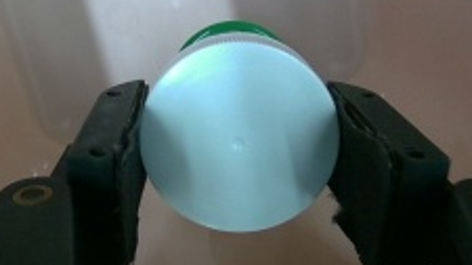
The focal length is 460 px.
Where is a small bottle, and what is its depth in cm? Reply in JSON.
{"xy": [238, 150], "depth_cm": 9.0}
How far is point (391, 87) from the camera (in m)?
0.196
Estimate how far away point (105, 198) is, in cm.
7.3
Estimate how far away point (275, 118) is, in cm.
8.9
